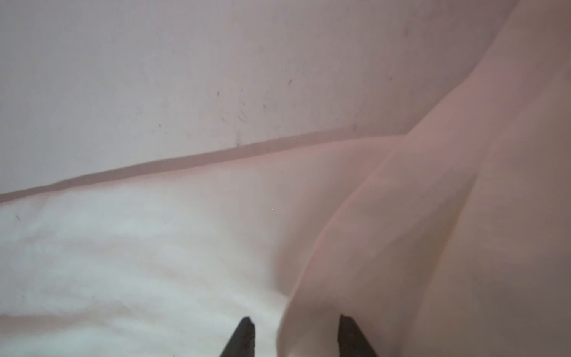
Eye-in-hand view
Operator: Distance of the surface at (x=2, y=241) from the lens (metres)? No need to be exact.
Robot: 0.19
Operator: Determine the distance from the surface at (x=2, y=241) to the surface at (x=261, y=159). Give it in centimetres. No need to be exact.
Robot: 21
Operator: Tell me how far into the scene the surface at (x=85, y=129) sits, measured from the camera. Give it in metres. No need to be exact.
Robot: 0.15
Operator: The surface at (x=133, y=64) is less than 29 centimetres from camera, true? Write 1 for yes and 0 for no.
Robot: 1
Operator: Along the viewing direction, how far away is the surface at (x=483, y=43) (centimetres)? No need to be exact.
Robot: 8
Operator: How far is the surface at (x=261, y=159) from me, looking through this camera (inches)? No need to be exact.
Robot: 4
